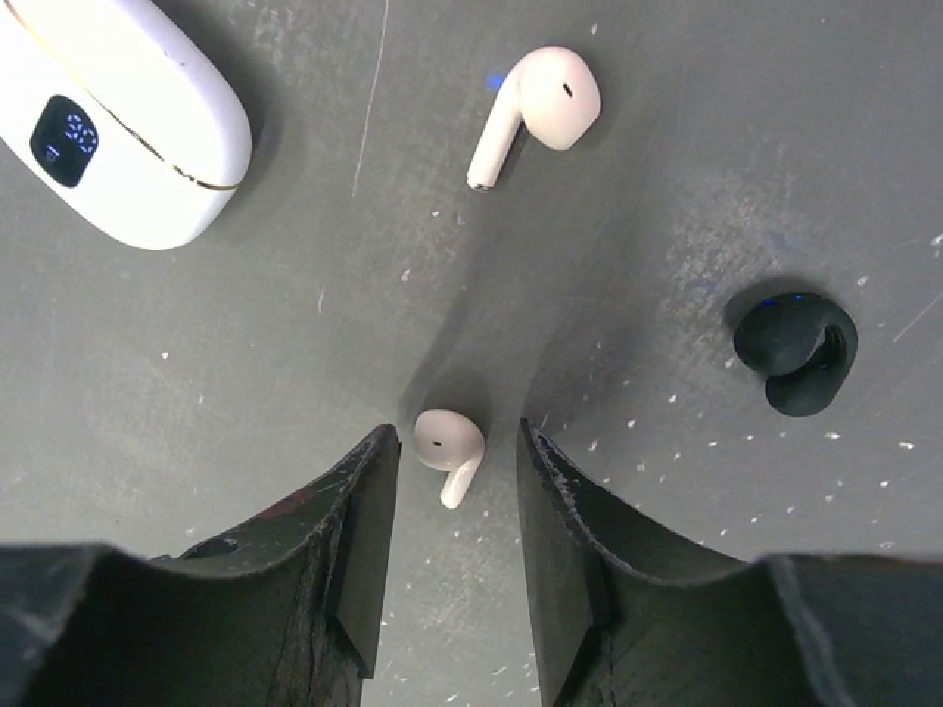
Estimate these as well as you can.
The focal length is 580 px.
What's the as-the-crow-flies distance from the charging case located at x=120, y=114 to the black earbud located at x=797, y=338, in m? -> 0.140 metres.
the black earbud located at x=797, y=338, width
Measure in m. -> 0.021 metres.
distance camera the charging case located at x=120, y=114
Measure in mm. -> 110 millimetres.
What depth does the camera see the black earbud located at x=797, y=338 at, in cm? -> 11.5 centimetres.
